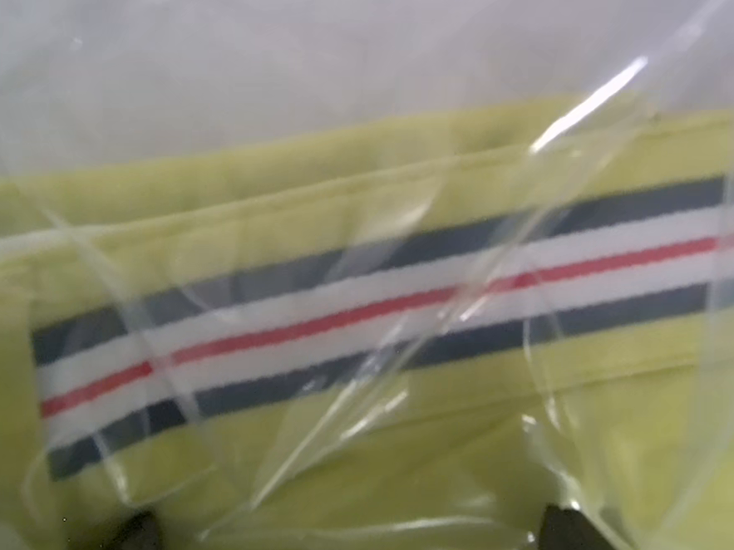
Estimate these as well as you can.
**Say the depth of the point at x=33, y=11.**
Looks like 0.09 m.

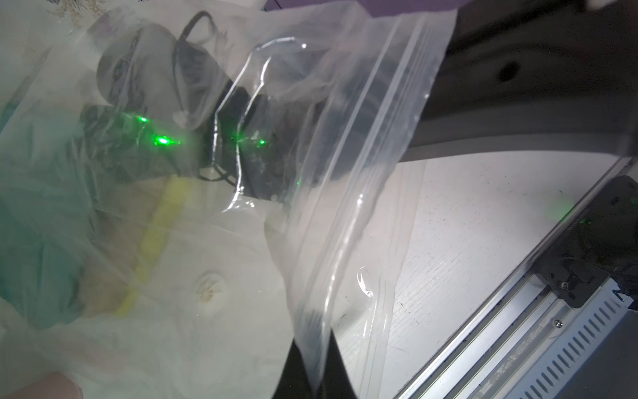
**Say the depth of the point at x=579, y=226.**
Looks like 0.33 m.

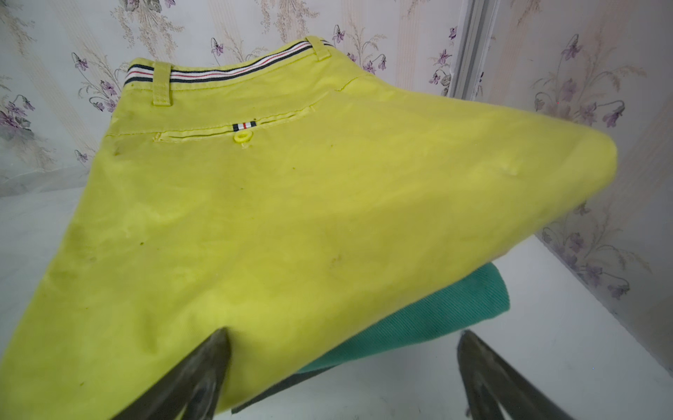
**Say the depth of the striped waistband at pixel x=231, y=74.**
Looks like 0.25 m.

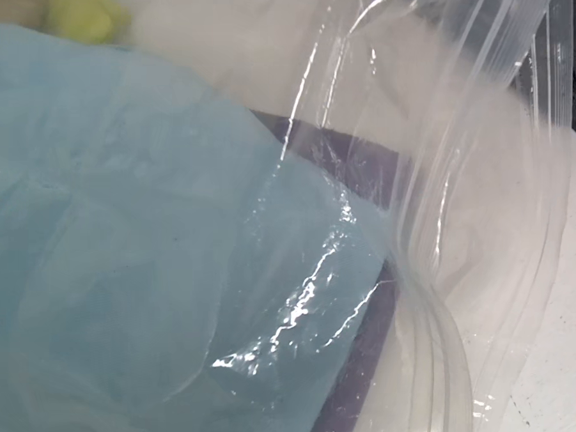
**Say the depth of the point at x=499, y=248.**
Looks like 0.28 m.

